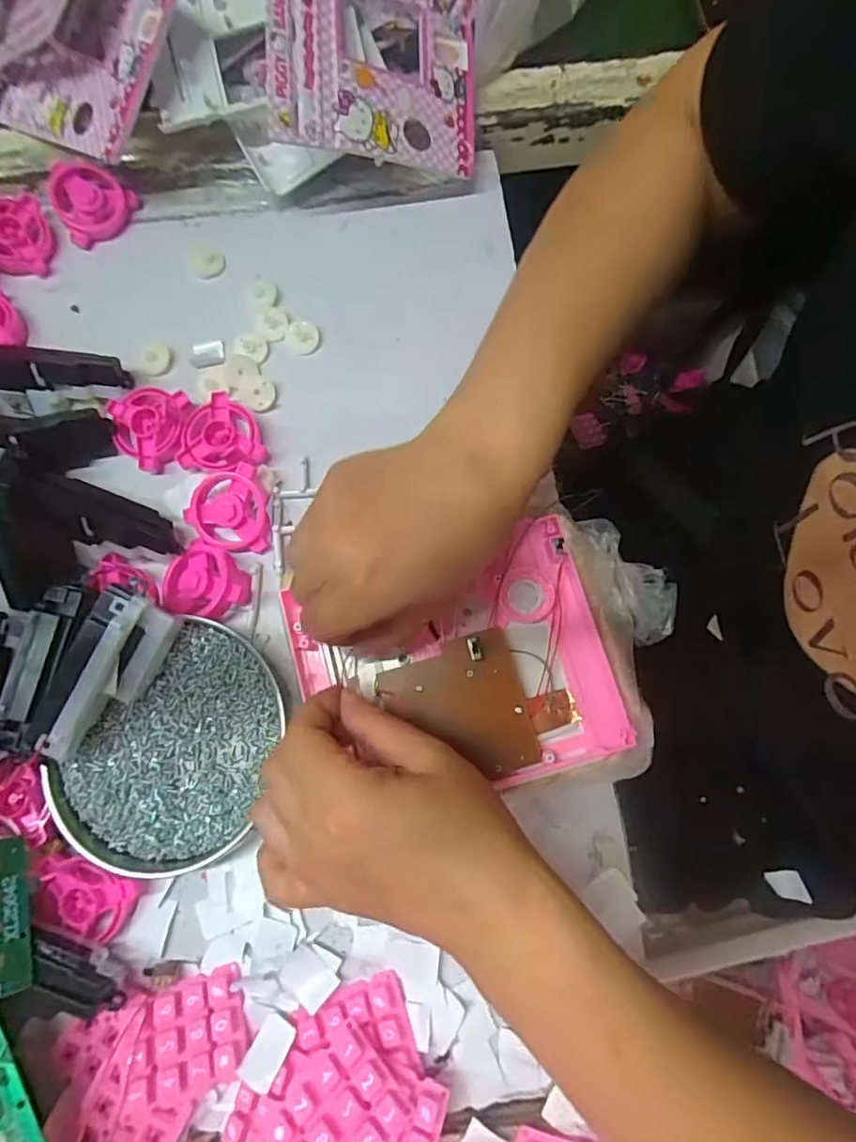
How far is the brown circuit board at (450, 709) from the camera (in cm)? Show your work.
Endpoints: (446, 643), (506, 777)
Actual span: about 7.8 cm
Apparent span = sqrt((506 - 446)^2 + (777 - 643)^2) = 147 px
Focal length: about 570 px
Depth = focal length * actual span / apparent span = 570 * 7.8 / 147 = 30.2 cm
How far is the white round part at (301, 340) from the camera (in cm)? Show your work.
Endpoints: (284, 337), (321, 337)
Actual span: about 2.5 cm
Apparent span = 321 - 284 = 37 px
Depth = focal length * actual span / apparent span = 570 * 2.5 / 37 = 38.5 cm
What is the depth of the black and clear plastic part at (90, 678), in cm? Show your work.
Endpoints: (132, 595), (47, 758)
Actual span: about 9.7 cm
Apparent span = sqrt((132 - 47)^2 + (758 - 595)^2) = 184 px
Depth = focal length * actual span / apparent span = 570 * 9.7 / 184 = 30.0 cm
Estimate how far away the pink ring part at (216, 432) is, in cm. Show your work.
Endpoints: (175, 456), (269, 456)
Actual span: about 6.0 cm
Apparent span = 269 - 175 = 94 px
Depth = focal length * actual span / apparent span = 570 * 6.0 / 94 = 36.4 cm
